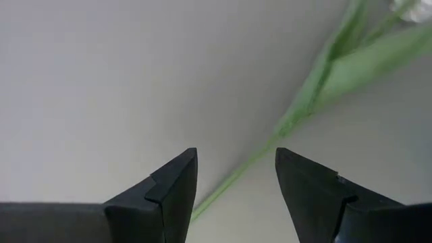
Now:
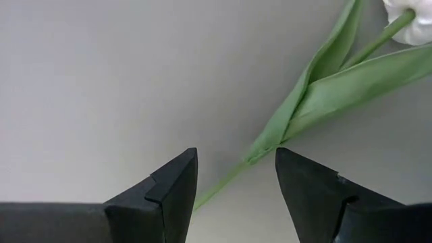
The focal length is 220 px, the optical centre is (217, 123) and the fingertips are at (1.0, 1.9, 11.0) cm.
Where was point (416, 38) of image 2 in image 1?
[422, 16]
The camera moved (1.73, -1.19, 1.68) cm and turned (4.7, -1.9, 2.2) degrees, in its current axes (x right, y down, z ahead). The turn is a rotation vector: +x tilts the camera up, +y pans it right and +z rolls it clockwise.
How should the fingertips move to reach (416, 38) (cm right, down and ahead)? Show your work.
In image 1: (422, 16)
Lens distortion: small
Without the rotation = (422, 16) rotated by (-4.7, 1.9, -2.2) degrees = (424, 27)
Shift in y = 27 - 38 = -11 px
Pixels from centre = 27 - 123 = -96 px
Depth = (focal length · move down - pixels from centre · move ahead) / shift = (220 · (-1.19) - (-96) · 1.68) / (-11) = (-261.8 - (-161.28)) / (-11) = -100.52 / (-11) = 9.1 cm
Right of the camera = (x - centre x) · depth / focal length = (416 - 217) · 9.1 / 220 = 8.2 cm
Down from the camera = (y - centre y) · depth / focal length = (38 - 123) · 9.1 / 220 = -3.5 cm
Offset = (right, down, depth) - fingertips = (8.2, -3.5, 9.1) - (1.0, 1.9, 11.0) = (7.2, -5.4, -1.9) cm
If I closed now, would that point be between the fingertips? no
